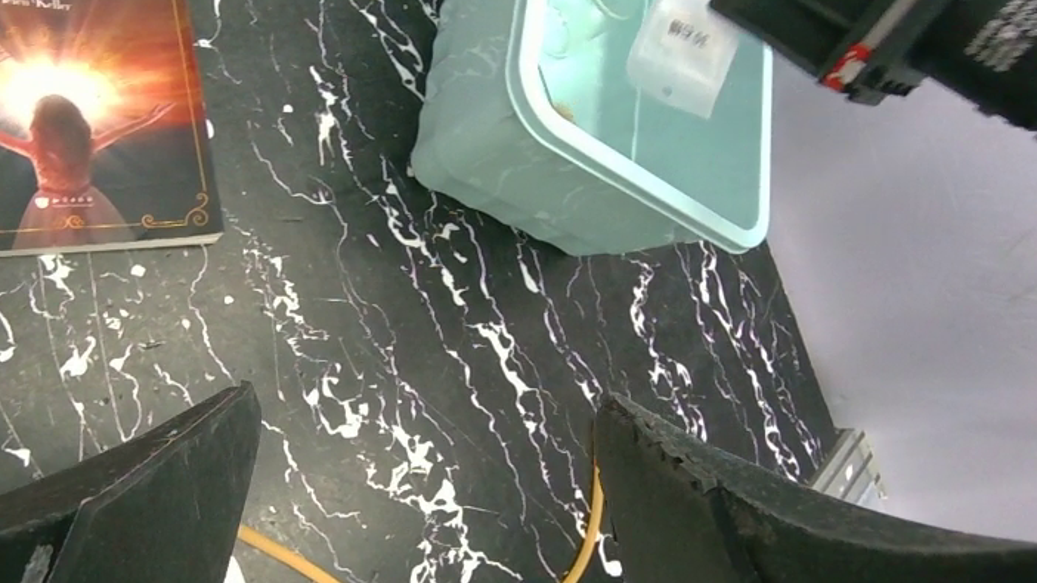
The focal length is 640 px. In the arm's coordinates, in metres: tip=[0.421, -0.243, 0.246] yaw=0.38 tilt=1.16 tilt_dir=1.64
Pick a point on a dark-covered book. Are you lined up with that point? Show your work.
Dark-covered book: at (27, 74)
Spot straight below the gripper: (180, 424)
Offset right in the picture ≈ -0.086 m
Offset up in the picture ≈ 0.164 m
Picture right, in the arm's axes = (cos(yaw), sin(yaw)) = (cos(0.38), sin(0.38)) = (0.929, 0.371)
Picture up, in the arm's axes = (-sin(yaw), cos(yaw)) = (-0.371, 0.929)
Move = offset right * picture right + offset up * picture up = -0.086 * (0.929, 0.371) + 0.164 * (-0.371, 0.929) = (-0.141, 0.120) m
Goal = tip + move = (0.421, -0.243) + (-0.141, 0.120) = (0.280, -0.123) m
Length of the move = sqrt((-0.141)^2 + 0.120^2) = 0.185 m
Lined up (within 0.02 m)? 0.185 >= 0.02, so no
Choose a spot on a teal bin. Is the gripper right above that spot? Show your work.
Teal bin: at (619, 176)
Spot straight below the gripper: (180, 424)
Offset right in the picture ≈ 0.173 m
Offset up in the picture ≈ 0.127 m
Picture right, in the arm's axes = (cos(yaw), sin(yaw)) = (cos(0.38), sin(0.38)) = (0.929, 0.371)
Picture up, in the arm's axes = (-sin(yaw), cos(yaw)) = (-0.371, 0.929)
Move = offset right * picture right + offset up * picture up = 0.173 * (0.929, 0.371) + 0.127 * (-0.371, 0.929) = (0.114, 0.182) m
Goal = tip + move = (0.421, -0.243) + (0.114, 0.182) = (0.535, -0.061) m
Length of the move = sqrt(0.114^2 + 0.182^2) = 0.215 m
Lined up (within 0.02 m)? 0.215 >= 0.02, so no
